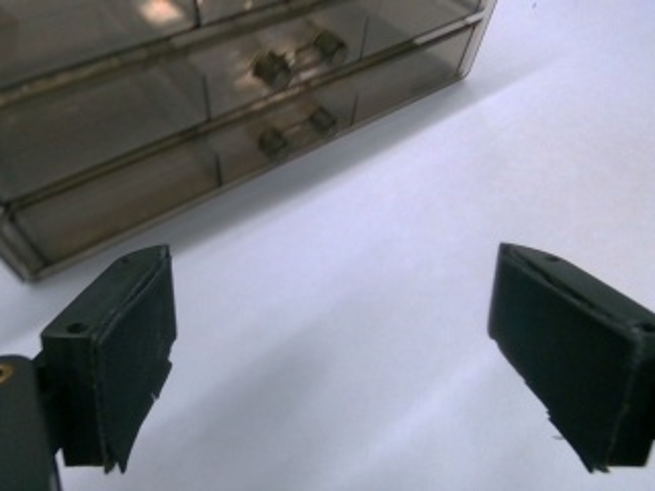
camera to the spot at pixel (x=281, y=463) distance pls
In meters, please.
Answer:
0.130 m, roughly.
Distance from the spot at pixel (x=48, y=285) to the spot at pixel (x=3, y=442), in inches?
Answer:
Around 5.0 in, point to point.
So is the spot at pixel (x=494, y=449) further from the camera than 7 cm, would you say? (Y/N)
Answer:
Y
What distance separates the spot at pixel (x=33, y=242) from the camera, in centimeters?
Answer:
14.0 cm or so.
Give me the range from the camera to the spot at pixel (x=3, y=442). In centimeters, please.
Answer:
Close to 4.6 cm.
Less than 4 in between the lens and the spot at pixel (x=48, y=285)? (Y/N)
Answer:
N
